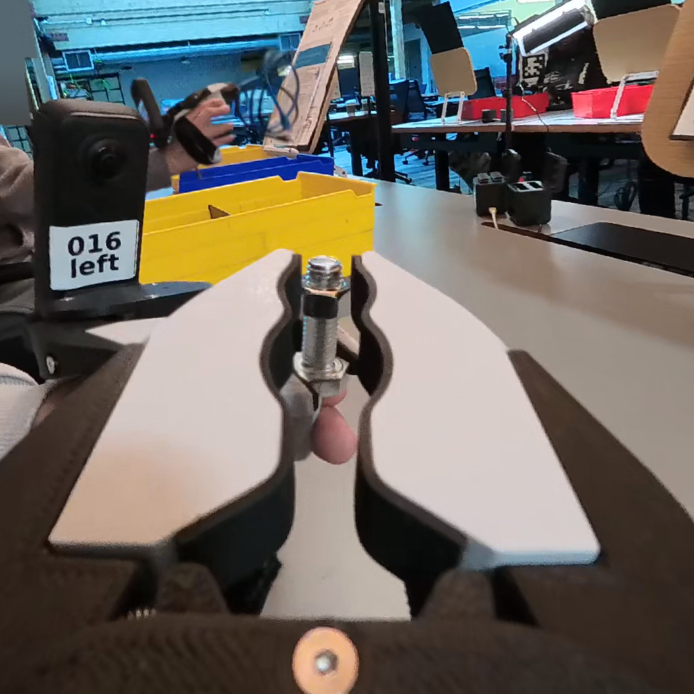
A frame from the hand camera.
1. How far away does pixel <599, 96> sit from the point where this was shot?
83 in
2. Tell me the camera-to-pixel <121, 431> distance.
3 in
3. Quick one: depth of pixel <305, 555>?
11 in
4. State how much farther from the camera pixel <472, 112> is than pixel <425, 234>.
83 in
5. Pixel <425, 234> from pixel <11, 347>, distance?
31 in
